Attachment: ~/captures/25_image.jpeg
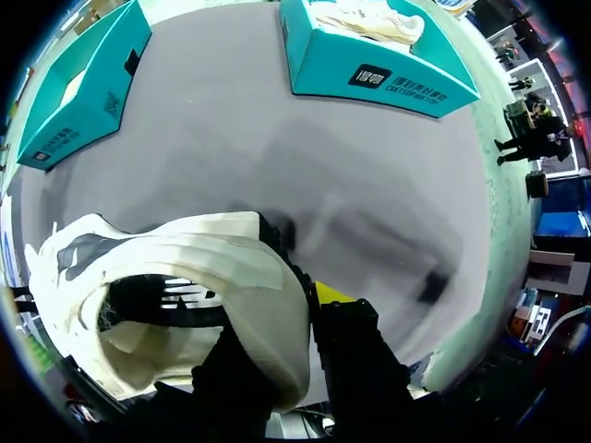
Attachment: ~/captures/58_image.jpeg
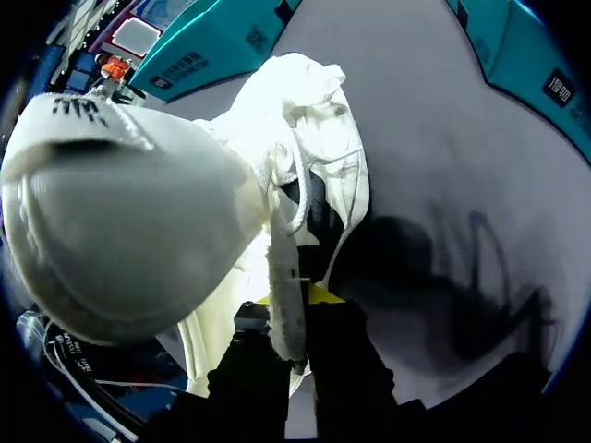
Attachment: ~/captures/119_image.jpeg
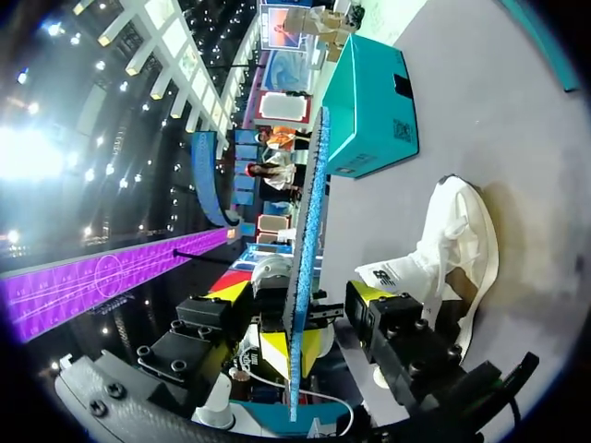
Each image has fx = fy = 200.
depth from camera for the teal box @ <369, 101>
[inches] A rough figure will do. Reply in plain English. The teal box @ <369, 101> appears at a camera distance of 12 in.
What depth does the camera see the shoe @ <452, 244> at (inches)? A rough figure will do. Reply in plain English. The shoe @ <452, 244> is at a depth of 6 in.
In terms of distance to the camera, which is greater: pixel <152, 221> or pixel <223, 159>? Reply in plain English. Of pixel <152, 221> and pixel <223, 159>, the one with the larger depth is pixel <223, 159>.
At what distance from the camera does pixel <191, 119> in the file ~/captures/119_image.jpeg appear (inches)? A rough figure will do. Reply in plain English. The estimated depth of pixel <191, 119> in the file ~/captures/119_image.jpeg from the camera is 239 in.
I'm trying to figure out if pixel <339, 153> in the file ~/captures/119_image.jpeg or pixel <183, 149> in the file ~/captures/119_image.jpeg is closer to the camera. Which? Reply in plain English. Depth-wise, of pixel <339, 153> in the file ~/captures/119_image.jpeg and pixel <183, 149> in the file ~/captures/119_image.jpeg, the nearer is pixel <339, 153> in the file ~/captures/119_image.jpeg.
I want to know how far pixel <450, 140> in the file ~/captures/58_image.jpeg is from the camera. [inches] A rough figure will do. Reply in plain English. The image puts pixel <450, 140> in the file ~/captures/58_image.jpeg at a depth of 6 in.
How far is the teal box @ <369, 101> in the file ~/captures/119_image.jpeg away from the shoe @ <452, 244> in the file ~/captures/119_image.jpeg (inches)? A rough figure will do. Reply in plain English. In the real scene, the teal box @ <369, 101> in the file ~/captures/119_image.jpeg and the shoe @ <452, 244> in the file ~/captures/119_image.jpeg are separated by 11 in, point to point.
